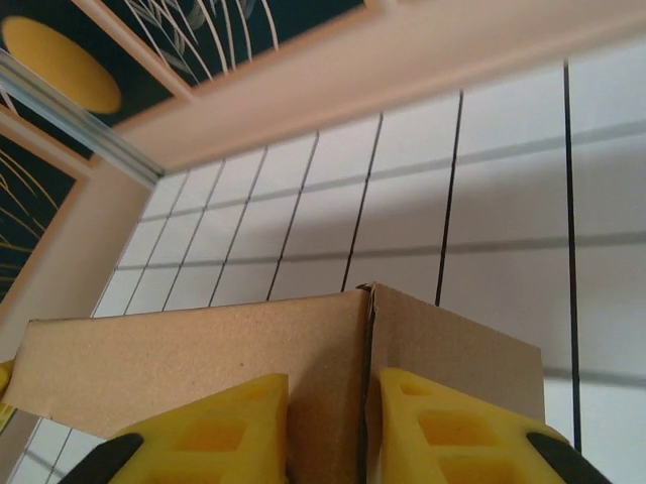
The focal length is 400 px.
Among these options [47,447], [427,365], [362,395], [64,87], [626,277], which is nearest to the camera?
[362,395]

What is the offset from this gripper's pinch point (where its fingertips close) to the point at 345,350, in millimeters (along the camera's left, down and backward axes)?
(-3, -10, -1)

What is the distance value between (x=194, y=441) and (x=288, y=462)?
3.2 centimetres

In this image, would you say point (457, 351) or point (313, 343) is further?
point (457, 351)

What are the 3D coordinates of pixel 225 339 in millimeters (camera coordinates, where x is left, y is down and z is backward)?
(30, 29, -124)

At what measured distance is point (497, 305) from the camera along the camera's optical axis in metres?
0.309

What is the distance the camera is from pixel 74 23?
1.793ft

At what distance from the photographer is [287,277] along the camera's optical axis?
17.91 inches

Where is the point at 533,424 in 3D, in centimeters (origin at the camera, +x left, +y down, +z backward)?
(-3.5, 2.9, -6.5)

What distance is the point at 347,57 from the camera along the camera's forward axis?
0.485 m

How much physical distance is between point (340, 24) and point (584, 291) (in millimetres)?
370

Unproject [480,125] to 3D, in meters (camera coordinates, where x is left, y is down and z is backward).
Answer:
(-0.161, -0.123, -0.403)

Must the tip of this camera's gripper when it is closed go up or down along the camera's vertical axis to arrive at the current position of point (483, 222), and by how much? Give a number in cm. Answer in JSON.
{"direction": "up", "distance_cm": 5.5}

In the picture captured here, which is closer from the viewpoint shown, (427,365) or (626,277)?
(427,365)

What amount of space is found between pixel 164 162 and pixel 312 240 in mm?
503

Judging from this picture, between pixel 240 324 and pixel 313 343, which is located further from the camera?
pixel 240 324

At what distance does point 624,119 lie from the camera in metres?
0.322

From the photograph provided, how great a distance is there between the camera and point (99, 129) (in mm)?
744

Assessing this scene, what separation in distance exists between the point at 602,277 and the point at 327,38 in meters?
0.380

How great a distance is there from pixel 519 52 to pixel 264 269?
0.368m

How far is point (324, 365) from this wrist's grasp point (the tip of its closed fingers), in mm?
7

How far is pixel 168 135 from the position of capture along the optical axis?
0.728 meters

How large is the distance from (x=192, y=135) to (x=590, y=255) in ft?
2.080

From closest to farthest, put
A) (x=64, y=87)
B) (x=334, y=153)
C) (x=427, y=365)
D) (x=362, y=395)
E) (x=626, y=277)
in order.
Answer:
(x=362, y=395), (x=427, y=365), (x=626, y=277), (x=334, y=153), (x=64, y=87)

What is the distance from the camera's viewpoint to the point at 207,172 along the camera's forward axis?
2.273 feet

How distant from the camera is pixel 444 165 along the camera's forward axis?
40.5cm

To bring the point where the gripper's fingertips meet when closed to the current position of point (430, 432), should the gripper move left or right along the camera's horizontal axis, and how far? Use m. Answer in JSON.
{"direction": "right", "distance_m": 0.017}
